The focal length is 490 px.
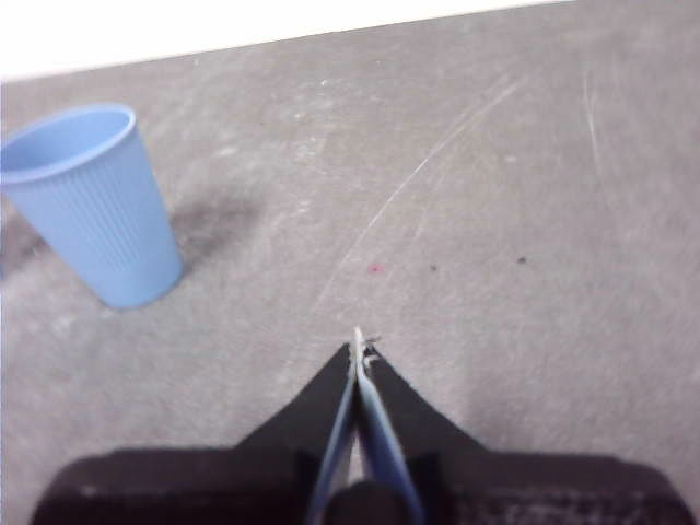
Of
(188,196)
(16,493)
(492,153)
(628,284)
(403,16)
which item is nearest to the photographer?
(16,493)

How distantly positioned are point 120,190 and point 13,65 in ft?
2.265

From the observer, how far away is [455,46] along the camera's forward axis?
0.586 metres

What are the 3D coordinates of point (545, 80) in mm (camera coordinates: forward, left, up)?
(476, -179, 174)

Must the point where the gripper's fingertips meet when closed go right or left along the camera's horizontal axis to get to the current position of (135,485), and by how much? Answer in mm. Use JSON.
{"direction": "left", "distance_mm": 23}

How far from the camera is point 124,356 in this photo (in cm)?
29.0

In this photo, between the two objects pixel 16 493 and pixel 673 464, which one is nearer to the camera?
pixel 673 464

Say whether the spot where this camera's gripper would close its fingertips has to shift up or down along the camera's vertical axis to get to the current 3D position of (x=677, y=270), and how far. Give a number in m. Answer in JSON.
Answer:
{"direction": "up", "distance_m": 0.021}

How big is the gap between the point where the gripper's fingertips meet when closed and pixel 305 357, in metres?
0.140

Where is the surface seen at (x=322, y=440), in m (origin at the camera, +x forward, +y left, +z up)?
(0.081, 0.006, -0.029)

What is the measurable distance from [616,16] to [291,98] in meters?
0.388

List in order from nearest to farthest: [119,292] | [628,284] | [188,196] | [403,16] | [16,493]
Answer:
[16,493], [628,284], [119,292], [188,196], [403,16]

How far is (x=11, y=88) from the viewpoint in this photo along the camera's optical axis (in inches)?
29.63

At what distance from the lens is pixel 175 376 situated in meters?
0.272

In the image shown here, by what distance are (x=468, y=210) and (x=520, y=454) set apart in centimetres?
29.5

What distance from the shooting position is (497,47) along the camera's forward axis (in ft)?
1.843

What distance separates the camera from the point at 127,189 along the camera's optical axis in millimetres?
277

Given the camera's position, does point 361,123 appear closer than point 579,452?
No

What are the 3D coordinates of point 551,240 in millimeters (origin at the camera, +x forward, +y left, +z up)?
(306, -119, 13)

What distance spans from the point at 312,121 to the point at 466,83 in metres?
0.161

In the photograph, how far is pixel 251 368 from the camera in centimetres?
26.8

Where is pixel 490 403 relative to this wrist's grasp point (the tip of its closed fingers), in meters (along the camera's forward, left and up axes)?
(0.095, -0.061, -0.040)

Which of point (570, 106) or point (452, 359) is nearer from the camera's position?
point (452, 359)

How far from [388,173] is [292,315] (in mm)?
159

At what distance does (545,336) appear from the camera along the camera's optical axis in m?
0.252

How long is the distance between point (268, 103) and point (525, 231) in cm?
34.6

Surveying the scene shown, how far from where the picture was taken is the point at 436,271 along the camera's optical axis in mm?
301
